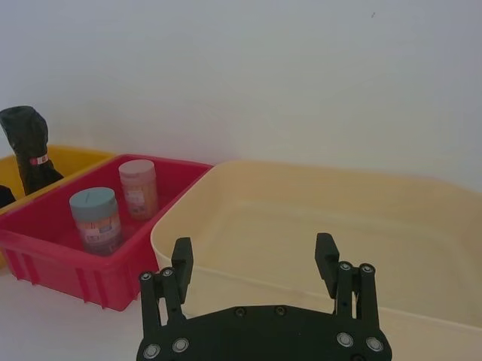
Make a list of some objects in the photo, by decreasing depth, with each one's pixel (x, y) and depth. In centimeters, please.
1. yellow plastic bin: [71, 162], 54.1 cm
2. beige plastic bin: [252, 227], 43.5 cm
3. jar with pink lid: [138, 177], 41.3 cm
4. black plastic bag: [26, 131], 40.6 cm
5. jar with blue lid: [94, 210], 33.0 cm
6. red plastic bin: [41, 244], 29.0 cm

